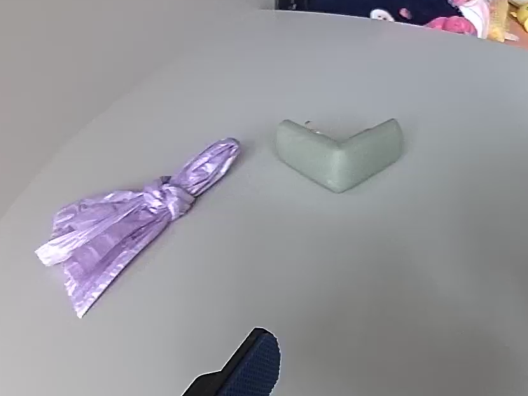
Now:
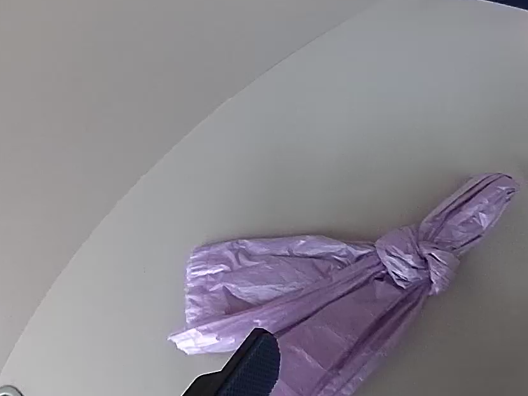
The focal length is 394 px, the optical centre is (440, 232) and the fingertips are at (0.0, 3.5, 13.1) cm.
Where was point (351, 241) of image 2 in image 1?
[135, 190]
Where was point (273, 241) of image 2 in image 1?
[99, 197]
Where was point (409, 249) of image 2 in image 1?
[156, 187]
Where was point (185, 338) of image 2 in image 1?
[43, 251]
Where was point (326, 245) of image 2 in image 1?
[123, 194]
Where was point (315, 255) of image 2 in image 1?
[117, 201]
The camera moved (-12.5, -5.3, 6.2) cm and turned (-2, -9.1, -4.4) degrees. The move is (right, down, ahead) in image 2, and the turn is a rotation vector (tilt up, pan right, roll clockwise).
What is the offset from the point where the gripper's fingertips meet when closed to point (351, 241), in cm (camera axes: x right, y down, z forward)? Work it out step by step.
In image 1: (135, 190)
Lens distortion: too large to triangulate
Depth ≈ 16.3 cm
Right of the camera = (x - centre x) * depth / focal length = (351 - 440) * 16.3 / 394 = -3.7 cm
Down from the camera = (y - centre y) * depth / focal length = (241 - 232) * 16.3 / 394 = 0.4 cm
From the fingertips = (right, down, depth) - fingertips = (-3.7, 0.4, 16.3) - (0.0, 3.5, 13.1) = (-3.7, -3.1, 3.2) cm
Between the fingers? no
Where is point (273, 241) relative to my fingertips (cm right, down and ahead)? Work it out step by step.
In image 1: (99, 197)
Lens distortion: too large to triangulate
Depth ≈ 16.4 cm
Right of the camera ≈ -7.4 cm
Down from the camera ≈ 0.4 cm
From the fingertips = (right, down, depth) - fingertips = (-7.4, 0.4, 16.4) - (0.0, 3.5, 13.1) = (-7.4, -3.1, 3.3) cm
Between the fingers? no
